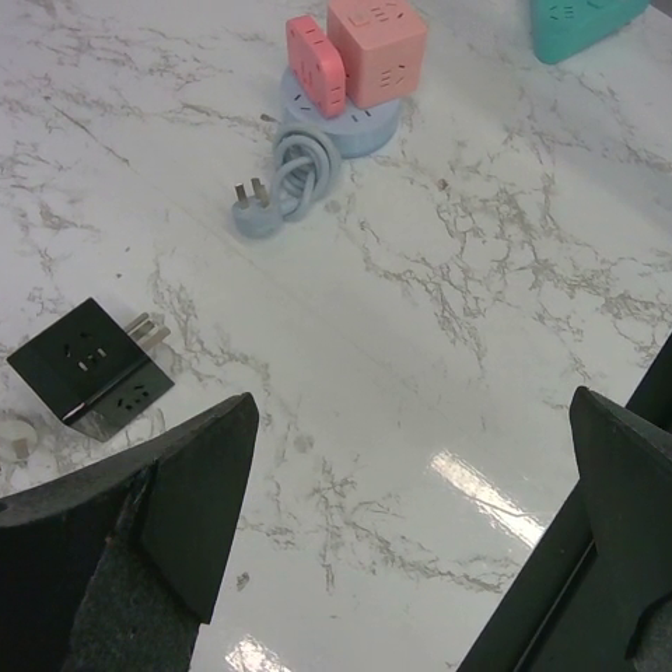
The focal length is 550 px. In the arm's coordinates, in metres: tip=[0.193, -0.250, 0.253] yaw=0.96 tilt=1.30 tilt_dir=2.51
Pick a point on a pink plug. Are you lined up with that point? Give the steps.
Pink plug: at (315, 62)
Going straight down, the gripper lands at: (379, 512)
Error right in the picture ≈ -0.060 m
Error up in the picture ≈ 0.305 m
Picture right, in the arm's axes = (cos(yaw), sin(yaw)) = (cos(0.96), sin(0.96)) = (0.574, 0.819)
Picture up, in the arm's axes = (-sin(yaw), cos(yaw)) = (-0.819, 0.574)
Move = error right × picture right + error up × picture up = -0.060 × (0.574, 0.819) + 0.305 × (-0.819, 0.574) = (-0.284, 0.126) m
Goal = tip + move = (0.193, -0.250) + (-0.284, 0.126) = (-0.091, -0.124) m
Length of the move = √((-0.284)² + 0.126²) = 0.311 m
Lined up (within 0.02 m)? 0.311 ≥ 0.02, so no
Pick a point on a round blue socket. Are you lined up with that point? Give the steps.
Round blue socket: at (359, 132)
Going straight down, the gripper lands at: (379, 512)
Error right in the picture ≈ -0.027 m
Error up in the picture ≈ 0.293 m
Picture right, in the arm's axes = (cos(yaw), sin(yaw)) = (cos(0.96), sin(0.96)) = (0.574, 0.819)
Picture up, in the arm's axes = (-sin(yaw), cos(yaw)) = (-0.819, 0.574)
Move = error right × picture right + error up × picture up = -0.027 × (0.574, 0.819) + 0.293 × (-0.819, 0.574) = (-0.255, 0.146) m
Goal = tip + move = (0.193, -0.250) + (-0.255, 0.146) = (-0.062, -0.104) m
Length of the move = √((-0.255)² + 0.146²) = 0.294 m
Lined up (within 0.02 m)? 0.294 ≥ 0.02, so no
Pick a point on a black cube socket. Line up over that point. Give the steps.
Black cube socket: at (84, 364)
Going straight down, the gripper lands at: (379, 512)
Error right in the picture ≈ -0.179 m
Error up in the picture ≈ 0.074 m
Picture right, in the arm's axes = (cos(yaw), sin(yaw)) = (cos(0.96), sin(0.96)) = (0.574, 0.819)
Picture up, in the arm's axes = (-sin(yaw), cos(yaw)) = (-0.819, 0.574)
Move = error right × picture right + error up × picture up = -0.179 × (0.574, 0.819) + 0.074 × (-0.819, 0.574) = (-0.163, -0.104) m
Goal = tip + move = (0.193, -0.250) + (-0.163, -0.104) = (0.030, -0.354) m
Length of the move = √((-0.163)² + (-0.104)²) = 0.193 m
Lined up to begin with (within 0.02 m)? 0.193 ≥ 0.02, so no
